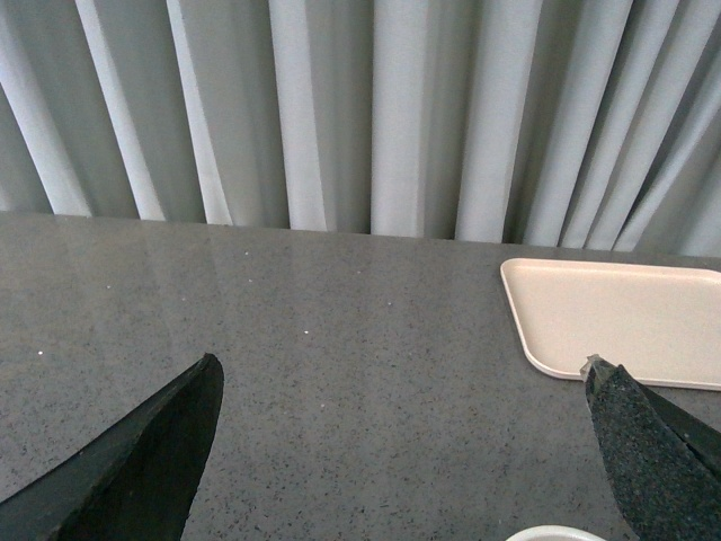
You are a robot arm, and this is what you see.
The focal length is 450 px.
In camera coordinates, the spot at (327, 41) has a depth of 0.56 meters.
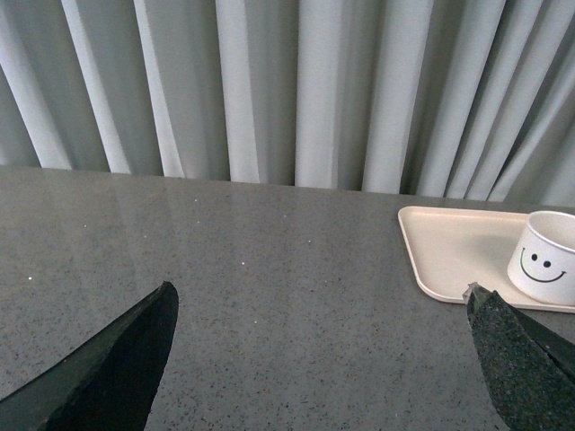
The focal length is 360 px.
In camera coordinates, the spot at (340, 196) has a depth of 0.66 meters.
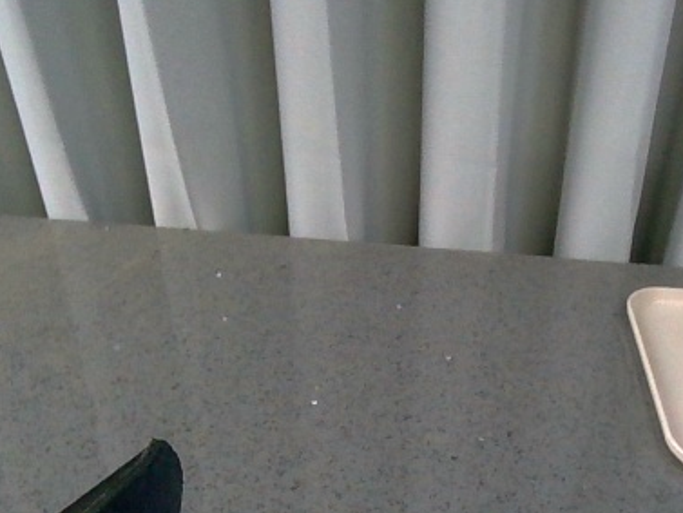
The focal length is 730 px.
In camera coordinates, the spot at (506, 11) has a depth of 0.57 meters.
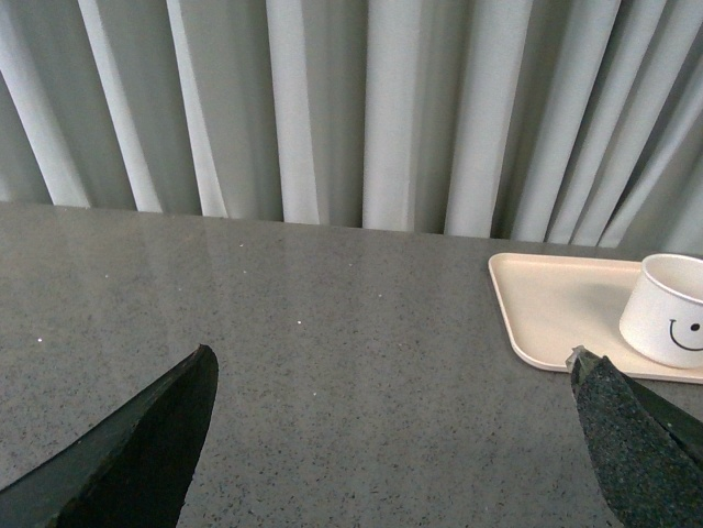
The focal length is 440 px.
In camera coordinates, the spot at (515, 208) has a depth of 0.66 meters.
